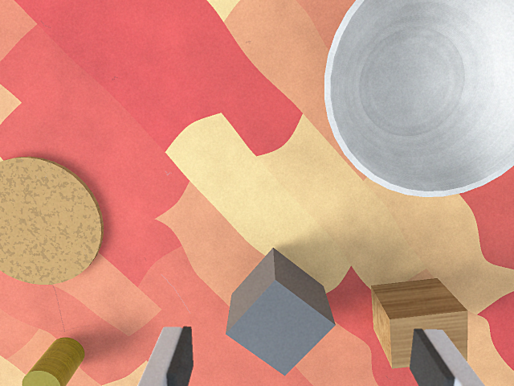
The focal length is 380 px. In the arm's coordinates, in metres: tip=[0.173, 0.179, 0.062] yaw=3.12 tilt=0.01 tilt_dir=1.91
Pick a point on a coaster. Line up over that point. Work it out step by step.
Coaster: pixel (46, 221)
Going straight down, the gripper lands at: (279, 199)
Error right in the image ~ -0.151 m
Error up in the image ~ -0.014 m
Image right, in the arm's axes = (cos(yaw), sin(yaw)) = (cos(3.12), sin(3.12)) = (-1.000, 0.022)
Image up, in the arm's axes = (-sin(yaw), cos(yaw)) = (-0.022, -1.000)
Move = error right * image right + error up * image up = -0.151 * (-1.000, 0.022) + (-0.014) * (-0.022, -1.000) = (0.151, 0.011) m
New position = tip + move = (0.173, 0.179) + (0.151, 0.011) = (0.324, 0.190) m
Distance to move = sqrt(0.151**2 + 0.011**2) = 0.151 m
Lined up before the move (within 0.02 m)? 0.151 >= 0.02, so no
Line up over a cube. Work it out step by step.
Cube: pixel (279, 313)
Going straight down, the gripper lands at: (279, 199)
Error right in the image ~ -0.001 m
Error up in the image ~ -0.054 m
Image right, in the arm's axes = (cos(yaw), sin(yaw)) = (cos(3.12), sin(3.12)) = (-1.000, 0.022)
Image up, in the arm's axes = (-sin(yaw), cos(yaw)) = (-0.022, -1.000)
Move = error right * image right + error up * image up = -0.001 * (-1.000, 0.022) + (-0.054) * (-0.022, -1.000) = (0.002, 0.054) m
New position = tip + move = (0.173, 0.179) + (0.002, 0.054) = (0.175, 0.233) m
Distance to move = sqrt(0.002**2 + 0.054**2) = 0.054 m
Lined up before the move (within 0.02 m)? 0.054 >= 0.02, so no
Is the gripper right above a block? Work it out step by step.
Block: pixel (416, 312)
Going straight down, the gripper lands at: (279, 199)
Error right in the image ~ 0.080 m
Error up in the image ~ -0.058 m
Image right, in the arm's axes = (cos(yaw), sin(yaw)) = (cos(3.12), sin(3.12)) = (-1.000, 0.022)
Image up, in the arm's axes = (-sin(yaw), cos(yaw)) = (-0.022, -1.000)
Move = error right * image right + error up * image up = 0.080 * (-1.000, 0.022) + (-0.058) * (-0.022, -1.000) = (-0.079, 0.060) m
New position = tip + move = (0.173, 0.179) + (-0.079, 0.060) = (0.094, 0.239) m
Distance to move = sqrt((-0.079)**2 + 0.060**2) = 0.099 m
Lined up (within 0.02 m)? 0.099 >= 0.02, so no
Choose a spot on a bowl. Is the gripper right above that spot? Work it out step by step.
Bowl: pixel (424, 92)
Going straight down, the gripper lands at: (279, 199)
Error right in the image ~ 0.084 m
Error up in the image ~ 0.066 m
Image right, in the arm's axes = (cos(yaw), sin(yaw)) = (cos(3.12), sin(3.12)) = (-1.000, 0.022)
Image up, in the arm's axes = (-sin(yaw), cos(yaw)) = (-0.022, -1.000)
Move = error right * image right + error up * image up = 0.084 * (-1.000, 0.022) + 0.066 * (-0.022, -1.000) = (-0.085, -0.064) m
New position = tip + move = (0.173, 0.179) + (-0.085, -0.064) = (0.088, 0.115) m
Distance to move = sqrt((-0.085)**2 + (-0.064)**2) = 0.106 m
Lined up (within 0.02 m)? 0.106 >= 0.02, so no
